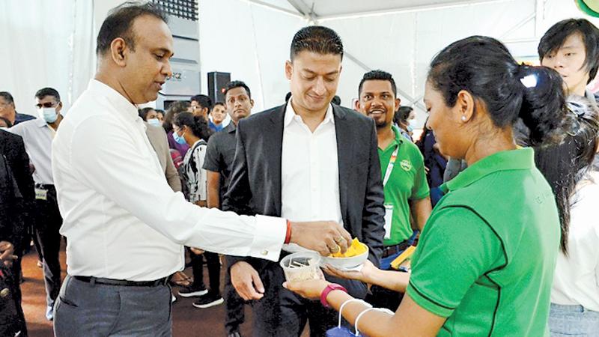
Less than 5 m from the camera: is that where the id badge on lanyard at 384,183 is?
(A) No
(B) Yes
(B) Yes
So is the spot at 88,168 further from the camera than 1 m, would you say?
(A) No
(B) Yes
(B) Yes
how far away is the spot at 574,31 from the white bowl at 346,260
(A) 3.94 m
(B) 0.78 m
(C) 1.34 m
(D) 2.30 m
(C) 1.34 m
